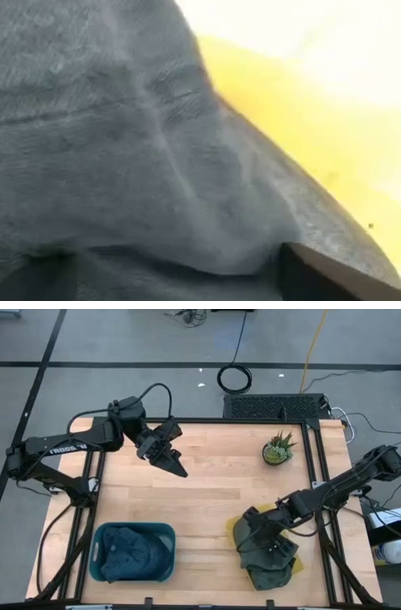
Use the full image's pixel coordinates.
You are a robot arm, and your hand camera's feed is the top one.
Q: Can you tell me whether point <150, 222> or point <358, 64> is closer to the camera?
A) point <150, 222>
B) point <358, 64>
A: A)
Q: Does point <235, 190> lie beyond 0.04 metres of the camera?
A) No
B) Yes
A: B)
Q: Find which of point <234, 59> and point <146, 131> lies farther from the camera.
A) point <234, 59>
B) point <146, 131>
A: A)
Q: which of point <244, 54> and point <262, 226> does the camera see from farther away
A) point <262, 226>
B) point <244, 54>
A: B)
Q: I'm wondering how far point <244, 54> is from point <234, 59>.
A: 0.006 metres.
